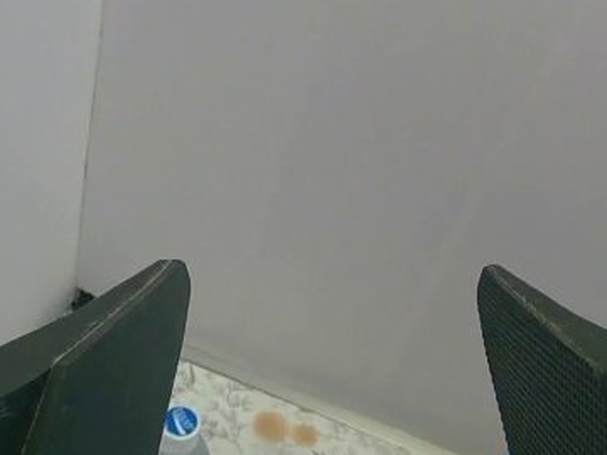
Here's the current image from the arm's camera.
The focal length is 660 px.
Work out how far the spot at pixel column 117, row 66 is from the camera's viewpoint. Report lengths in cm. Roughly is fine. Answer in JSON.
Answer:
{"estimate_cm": 63}
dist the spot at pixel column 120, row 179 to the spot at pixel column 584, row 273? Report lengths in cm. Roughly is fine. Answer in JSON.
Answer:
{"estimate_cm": 48}
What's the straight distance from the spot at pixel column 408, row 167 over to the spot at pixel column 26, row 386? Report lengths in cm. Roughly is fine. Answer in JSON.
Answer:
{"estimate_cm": 55}
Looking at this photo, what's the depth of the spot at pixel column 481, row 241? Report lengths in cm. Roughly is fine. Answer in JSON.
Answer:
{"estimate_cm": 63}
